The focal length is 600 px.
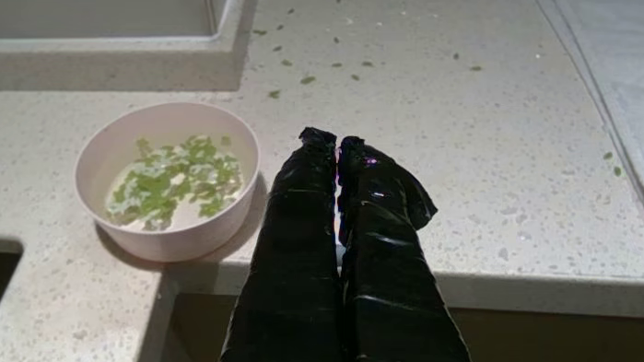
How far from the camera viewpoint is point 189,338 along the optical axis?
0.489 meters

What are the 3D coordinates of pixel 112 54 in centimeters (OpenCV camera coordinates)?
(-17.3, -10.3, 48.3)

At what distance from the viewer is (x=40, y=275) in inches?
14.74

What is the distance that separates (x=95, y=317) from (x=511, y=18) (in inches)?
17.48

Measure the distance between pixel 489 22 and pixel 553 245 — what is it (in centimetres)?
25.6

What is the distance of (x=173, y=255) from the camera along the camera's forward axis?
14.50 inches

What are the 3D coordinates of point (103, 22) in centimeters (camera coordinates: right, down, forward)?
(-17.8, -12.8, 47.8)

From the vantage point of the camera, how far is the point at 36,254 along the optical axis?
1.269ft

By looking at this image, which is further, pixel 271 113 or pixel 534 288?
pixel 271 113

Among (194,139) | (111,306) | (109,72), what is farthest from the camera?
(109,72)

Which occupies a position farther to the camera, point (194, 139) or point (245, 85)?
point (245, 85)

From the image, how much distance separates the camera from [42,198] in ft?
1.385

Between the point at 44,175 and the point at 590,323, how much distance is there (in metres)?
0.413

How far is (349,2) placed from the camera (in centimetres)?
59.9

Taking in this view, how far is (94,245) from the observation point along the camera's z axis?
1.284 ft

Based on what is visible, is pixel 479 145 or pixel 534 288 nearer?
pixel 534 288

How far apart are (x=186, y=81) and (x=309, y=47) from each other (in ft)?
0.388

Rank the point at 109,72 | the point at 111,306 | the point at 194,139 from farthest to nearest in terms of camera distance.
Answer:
the point at 109,72
the point at 194,139
the point at 111,306

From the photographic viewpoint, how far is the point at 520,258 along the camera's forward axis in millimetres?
384

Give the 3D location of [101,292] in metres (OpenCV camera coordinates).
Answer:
(-0.140, 0.071, 0.365)

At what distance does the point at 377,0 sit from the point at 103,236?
357mm

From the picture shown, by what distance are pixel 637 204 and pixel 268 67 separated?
0.990 feet

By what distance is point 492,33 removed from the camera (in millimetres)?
556
